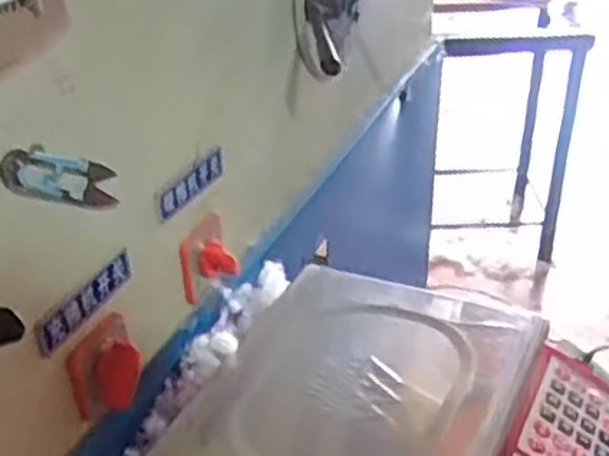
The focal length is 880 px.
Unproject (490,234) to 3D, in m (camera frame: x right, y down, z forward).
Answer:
(0.372, 0.013, 1.753)

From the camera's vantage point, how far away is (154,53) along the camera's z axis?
2.104 ft

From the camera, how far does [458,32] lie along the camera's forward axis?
1.582 m

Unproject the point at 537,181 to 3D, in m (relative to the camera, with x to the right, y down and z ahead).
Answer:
(0.501, -0.100, 1.885)

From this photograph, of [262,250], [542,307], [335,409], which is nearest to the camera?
[335,409]

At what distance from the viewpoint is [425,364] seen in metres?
0.694

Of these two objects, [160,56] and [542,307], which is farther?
[542,307]

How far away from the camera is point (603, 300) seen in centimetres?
166.2

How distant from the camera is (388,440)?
24.69 inches

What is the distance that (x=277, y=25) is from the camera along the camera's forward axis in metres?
0.827

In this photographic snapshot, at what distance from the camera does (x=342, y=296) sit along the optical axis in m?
0.756

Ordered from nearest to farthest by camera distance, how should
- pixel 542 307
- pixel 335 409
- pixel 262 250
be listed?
pixel 335 409
pixel 262 250
pixel 542 307

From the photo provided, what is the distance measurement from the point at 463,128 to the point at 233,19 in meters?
1.087

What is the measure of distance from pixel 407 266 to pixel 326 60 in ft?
2.731

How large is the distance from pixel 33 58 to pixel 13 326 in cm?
16.6

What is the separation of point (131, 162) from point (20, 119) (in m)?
0.124

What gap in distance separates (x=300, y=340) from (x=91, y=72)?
30.4 cm

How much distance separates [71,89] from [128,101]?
0.073 meters

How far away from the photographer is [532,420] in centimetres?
67.9

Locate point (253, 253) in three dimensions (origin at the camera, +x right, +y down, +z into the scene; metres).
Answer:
(-0.048, 0.024, 0.822)

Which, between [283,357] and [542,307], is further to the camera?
[542,307]

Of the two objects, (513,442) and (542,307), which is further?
(542,307)

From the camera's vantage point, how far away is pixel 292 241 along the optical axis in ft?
4.393
